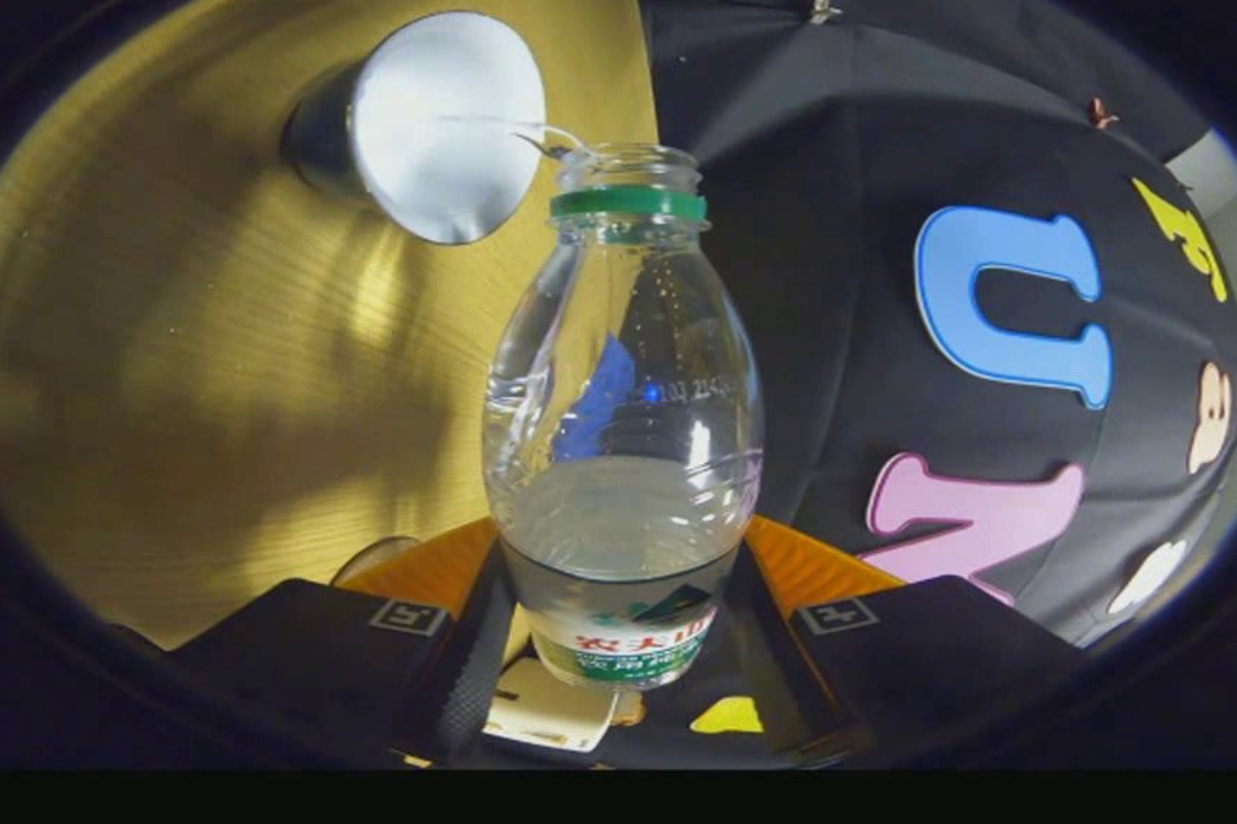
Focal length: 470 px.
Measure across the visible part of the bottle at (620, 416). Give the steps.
Actual size ≈ 6.2 cm
Endpoints: (486, 407), (761, 427)
Size in the image = √((761 − 486)² + (427 − 407)²) = 276 px
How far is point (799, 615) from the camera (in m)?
0.077
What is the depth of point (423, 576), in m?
0.101
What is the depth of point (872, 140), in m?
0.494
